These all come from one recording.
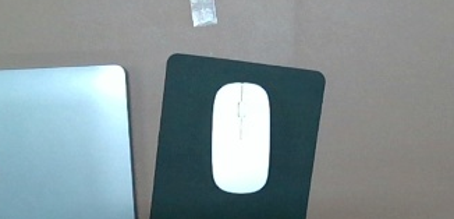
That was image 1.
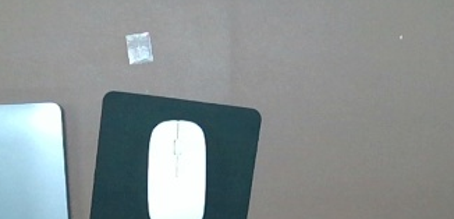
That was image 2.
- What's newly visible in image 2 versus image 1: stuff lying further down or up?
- Up.
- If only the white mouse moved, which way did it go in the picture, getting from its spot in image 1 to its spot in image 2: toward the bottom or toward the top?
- Toward the bottom.
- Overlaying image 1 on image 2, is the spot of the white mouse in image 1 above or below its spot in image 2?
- Above.
